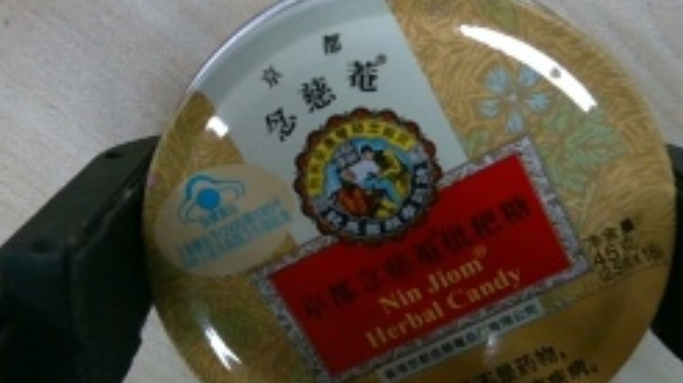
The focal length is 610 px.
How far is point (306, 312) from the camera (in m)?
0.071
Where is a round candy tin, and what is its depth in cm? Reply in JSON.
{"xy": [406, 217], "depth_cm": 6.8}
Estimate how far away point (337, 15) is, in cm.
6.4
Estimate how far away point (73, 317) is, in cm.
6.3
